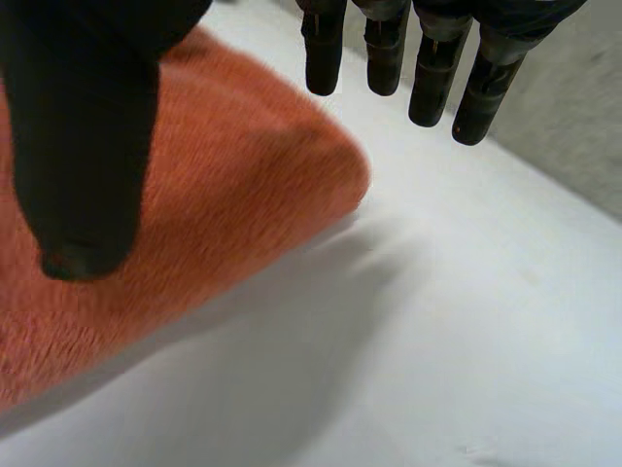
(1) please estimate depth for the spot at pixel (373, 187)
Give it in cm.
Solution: Around 29.7cm.
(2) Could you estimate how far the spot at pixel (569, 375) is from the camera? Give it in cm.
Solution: About 21.3cm from the camera.
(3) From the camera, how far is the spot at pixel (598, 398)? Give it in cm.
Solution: 20.7cm or so.
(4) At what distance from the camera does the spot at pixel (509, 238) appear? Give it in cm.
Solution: The spot at pixel (509, 238) sits about 32.2cm away.
